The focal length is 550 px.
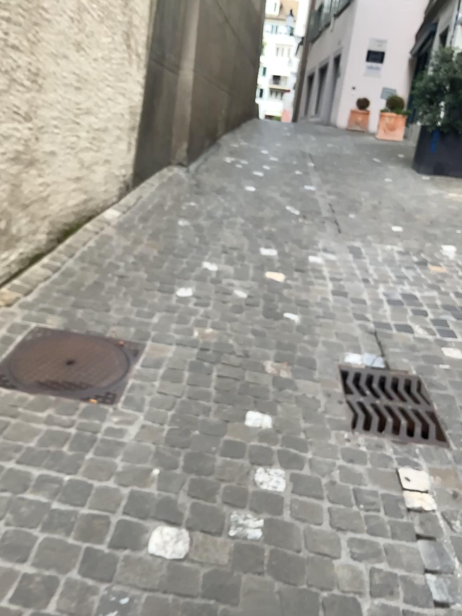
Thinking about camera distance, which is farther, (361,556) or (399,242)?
(399,242)

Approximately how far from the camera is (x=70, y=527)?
148 cm

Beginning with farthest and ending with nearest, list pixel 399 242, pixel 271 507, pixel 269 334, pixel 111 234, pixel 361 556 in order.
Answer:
pixel 399 242 → pixel 111 234 → pixel 269 334 → pixel 271 507 → pixel 361 556

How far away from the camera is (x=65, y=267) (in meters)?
3.07

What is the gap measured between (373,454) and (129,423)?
88 centimetres

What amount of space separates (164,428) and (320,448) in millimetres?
556

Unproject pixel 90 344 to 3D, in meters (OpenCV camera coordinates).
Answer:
(-0.61, 0.16, 2.39)

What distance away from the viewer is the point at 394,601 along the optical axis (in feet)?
4.73

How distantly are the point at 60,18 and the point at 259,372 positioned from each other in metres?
2.13

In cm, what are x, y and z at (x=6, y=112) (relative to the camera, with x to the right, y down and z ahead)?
(-100, -87, 244)

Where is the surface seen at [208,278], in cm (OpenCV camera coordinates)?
(-13, -18, 325)

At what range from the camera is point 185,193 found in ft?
16.0

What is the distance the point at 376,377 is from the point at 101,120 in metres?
2.49

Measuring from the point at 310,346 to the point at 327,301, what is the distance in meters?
0.60

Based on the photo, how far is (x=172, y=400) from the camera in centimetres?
210

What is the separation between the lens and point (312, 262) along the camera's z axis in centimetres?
373

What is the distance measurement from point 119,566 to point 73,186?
8.11 feet

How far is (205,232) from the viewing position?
3972 mm

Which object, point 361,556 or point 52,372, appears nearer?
point 361,556

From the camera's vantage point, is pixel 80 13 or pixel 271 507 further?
pixel 80 13

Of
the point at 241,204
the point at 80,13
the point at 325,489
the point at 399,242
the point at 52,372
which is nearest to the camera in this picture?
the point at 325,489

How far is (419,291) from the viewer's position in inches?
136

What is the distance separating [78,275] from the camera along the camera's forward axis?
3016 millimetres
